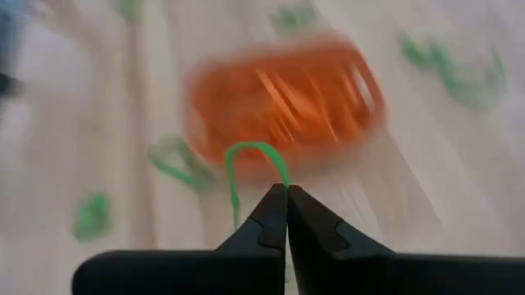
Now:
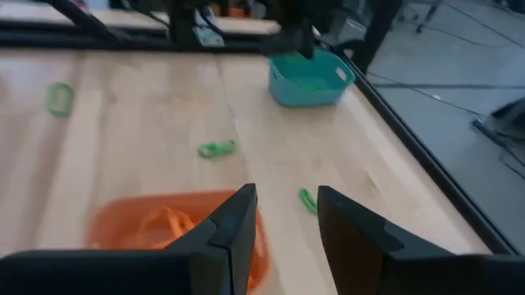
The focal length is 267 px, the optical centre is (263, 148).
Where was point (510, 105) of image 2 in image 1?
out of view
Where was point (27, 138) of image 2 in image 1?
[114, 40]
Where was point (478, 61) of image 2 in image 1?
out of view
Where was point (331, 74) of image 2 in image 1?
out of view
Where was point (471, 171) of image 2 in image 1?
out of view
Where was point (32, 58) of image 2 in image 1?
out of view
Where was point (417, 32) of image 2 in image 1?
out of view
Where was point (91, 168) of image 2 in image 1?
[175, 56]
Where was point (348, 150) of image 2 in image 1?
out of view
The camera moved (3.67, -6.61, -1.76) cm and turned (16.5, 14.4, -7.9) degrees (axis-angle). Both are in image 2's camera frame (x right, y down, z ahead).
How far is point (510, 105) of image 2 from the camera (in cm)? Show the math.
Match in image 1: out of view, so can't triangulate
Depth by eye: about 224.2 cm
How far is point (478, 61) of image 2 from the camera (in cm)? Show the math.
Match in image 1: out of view, so can't triangulate
Depth by eye: about 334.1 cm
